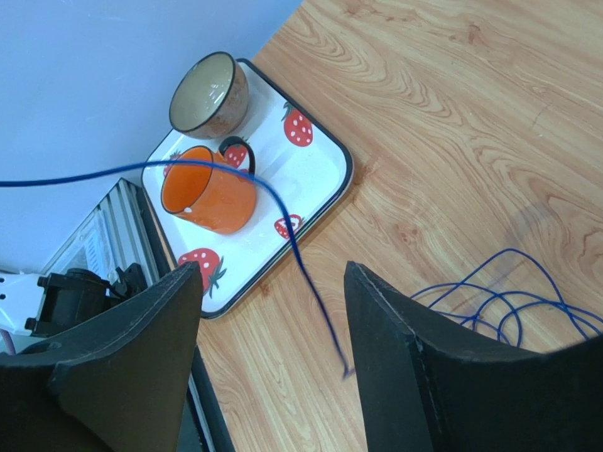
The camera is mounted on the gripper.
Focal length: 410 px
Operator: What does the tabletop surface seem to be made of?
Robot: Wood or wood-look laminate
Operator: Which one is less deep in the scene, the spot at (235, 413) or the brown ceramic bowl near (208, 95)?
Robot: spot at (235, 413)
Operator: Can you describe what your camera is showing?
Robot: Two dark gripper fingers reach over a light wood-grain table with a loose blue cord and a white strawberry-patterned tray that holds an orange mug and a brownish bowl or cup.
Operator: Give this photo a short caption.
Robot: Strawberry tray, cups and blue cord
